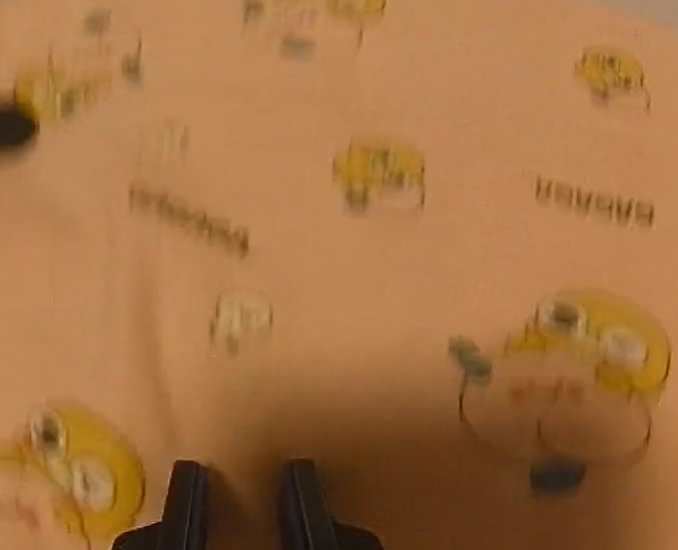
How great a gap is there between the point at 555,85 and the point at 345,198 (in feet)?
0.285

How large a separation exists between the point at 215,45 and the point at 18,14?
10.8 cm

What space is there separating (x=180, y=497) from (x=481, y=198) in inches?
4.07

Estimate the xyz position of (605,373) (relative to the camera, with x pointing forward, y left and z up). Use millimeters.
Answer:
(119, -56, -19)

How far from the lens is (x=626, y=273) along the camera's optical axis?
0.138 meters

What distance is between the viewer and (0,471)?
0.115 meters

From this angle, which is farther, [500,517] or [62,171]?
[62,171]

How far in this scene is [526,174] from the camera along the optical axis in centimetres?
16.1

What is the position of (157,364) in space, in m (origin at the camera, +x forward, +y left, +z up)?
(0.128, 0.039, -0.019)

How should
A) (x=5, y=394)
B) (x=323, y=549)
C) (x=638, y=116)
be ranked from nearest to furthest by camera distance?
(x=323, y=549), (x=5, y=394), (x=638, y=116)

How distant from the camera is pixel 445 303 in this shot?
0.440ft

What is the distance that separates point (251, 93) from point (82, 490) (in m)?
0.128

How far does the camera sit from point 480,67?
192 mm

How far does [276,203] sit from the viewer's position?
15.7 centimetres

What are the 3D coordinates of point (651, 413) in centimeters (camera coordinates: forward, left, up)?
(11.2, -6.5, -2.6)

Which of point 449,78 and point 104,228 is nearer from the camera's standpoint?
point 104,228

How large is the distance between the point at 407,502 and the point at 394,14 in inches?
6.65

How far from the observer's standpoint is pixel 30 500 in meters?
0.113

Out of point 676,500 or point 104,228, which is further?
point 104,228

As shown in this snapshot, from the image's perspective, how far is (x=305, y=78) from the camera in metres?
0.190

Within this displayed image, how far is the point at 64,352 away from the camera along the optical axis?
131 millimetres

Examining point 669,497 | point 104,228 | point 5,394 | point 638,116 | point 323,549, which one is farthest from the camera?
point 638,116

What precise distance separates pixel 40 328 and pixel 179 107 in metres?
0.085
